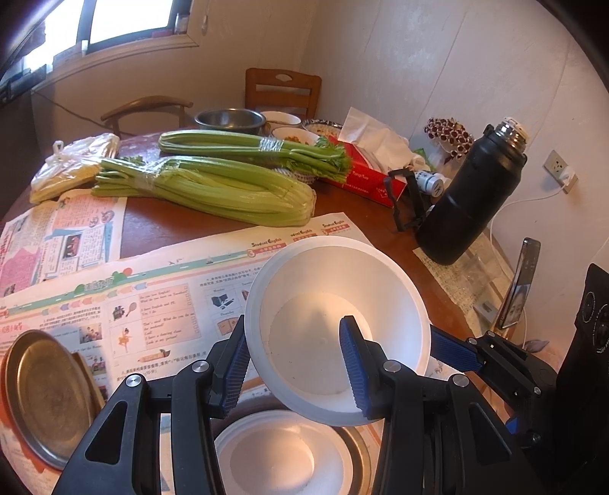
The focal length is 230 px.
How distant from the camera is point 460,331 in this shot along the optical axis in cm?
30.0

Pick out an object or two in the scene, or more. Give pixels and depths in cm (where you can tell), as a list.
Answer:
- tall black thermos bottle (471,198): 28.8 cm
- white foam bowl (335,327)
- flat golden metal plate (45,396)
- round brown wooden table (160,225): 29.2 cm
- red tissue box (365,179): 41.7 cm
- dark metal bowl (361,460)

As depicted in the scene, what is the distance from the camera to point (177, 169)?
295mm

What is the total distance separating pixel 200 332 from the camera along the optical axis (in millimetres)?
217

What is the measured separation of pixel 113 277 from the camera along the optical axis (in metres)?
0.220

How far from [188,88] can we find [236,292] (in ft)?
3.956

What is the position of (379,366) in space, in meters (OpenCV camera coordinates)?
(0.030, 0.041, 0.080)

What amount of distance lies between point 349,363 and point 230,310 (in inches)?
6.85

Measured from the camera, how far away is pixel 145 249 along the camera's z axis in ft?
0.855

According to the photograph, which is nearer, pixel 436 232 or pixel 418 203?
pixel 436 232

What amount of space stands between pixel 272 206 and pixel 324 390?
0.245m

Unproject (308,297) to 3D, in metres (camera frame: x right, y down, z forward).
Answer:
(0.005, 0.026, 0.166)

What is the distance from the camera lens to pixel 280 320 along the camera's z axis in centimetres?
15.4

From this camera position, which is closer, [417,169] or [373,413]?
[373,413]

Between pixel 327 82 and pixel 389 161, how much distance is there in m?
0.906

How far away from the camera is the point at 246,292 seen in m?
0.261

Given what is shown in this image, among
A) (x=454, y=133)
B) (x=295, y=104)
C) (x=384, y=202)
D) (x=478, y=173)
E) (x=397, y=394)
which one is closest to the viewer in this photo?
(x=397, y=394)

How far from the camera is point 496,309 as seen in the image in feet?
1.081
